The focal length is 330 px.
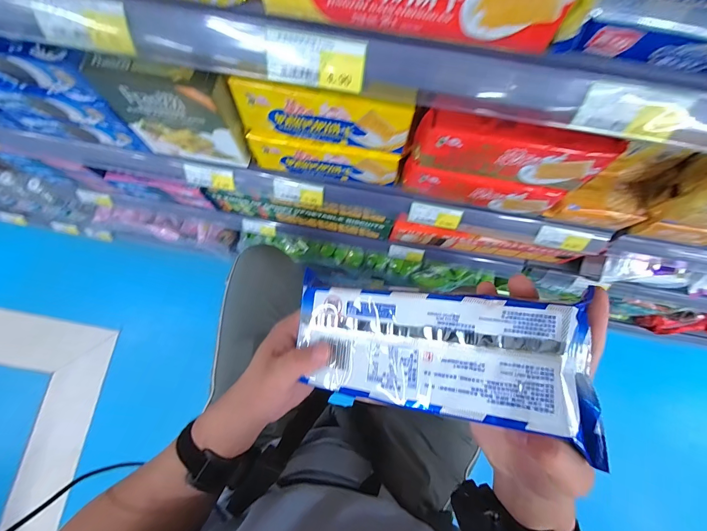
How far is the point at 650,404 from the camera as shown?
4.203 feet

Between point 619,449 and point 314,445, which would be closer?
point 314,445

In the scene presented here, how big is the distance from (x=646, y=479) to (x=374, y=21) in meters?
1.78

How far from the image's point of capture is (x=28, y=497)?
100.7cm

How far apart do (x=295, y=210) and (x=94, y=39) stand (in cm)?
45.7

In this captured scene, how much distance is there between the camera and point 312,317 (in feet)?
0.99

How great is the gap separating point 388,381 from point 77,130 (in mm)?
606

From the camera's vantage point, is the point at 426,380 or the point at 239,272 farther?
the point at 239,272

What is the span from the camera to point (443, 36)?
255 millimetres

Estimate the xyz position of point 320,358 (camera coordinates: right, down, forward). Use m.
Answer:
(-0.028, 0.080, 0.279)

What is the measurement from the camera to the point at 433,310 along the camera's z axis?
0.26 metres

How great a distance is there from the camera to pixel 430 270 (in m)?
0.90

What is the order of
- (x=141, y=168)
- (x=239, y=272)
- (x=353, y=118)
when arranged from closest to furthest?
(x=353, y=118)
(x=239, y=272)
(x=141, y=168)

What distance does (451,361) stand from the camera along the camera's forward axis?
0.25 m

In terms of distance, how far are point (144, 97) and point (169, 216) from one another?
61.4cm

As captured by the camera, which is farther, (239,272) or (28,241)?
(28,241)

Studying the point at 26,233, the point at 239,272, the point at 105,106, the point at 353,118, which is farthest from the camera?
the point at 26,233

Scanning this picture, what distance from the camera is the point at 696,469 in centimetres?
116.7

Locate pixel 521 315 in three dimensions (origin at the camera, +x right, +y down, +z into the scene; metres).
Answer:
(0.123, 0.037, 0.239)

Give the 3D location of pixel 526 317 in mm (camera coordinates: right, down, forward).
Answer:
(126, 38, 238)

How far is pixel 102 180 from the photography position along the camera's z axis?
28.57 inches

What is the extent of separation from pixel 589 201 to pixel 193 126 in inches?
22.91

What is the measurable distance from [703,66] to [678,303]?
81.6cm
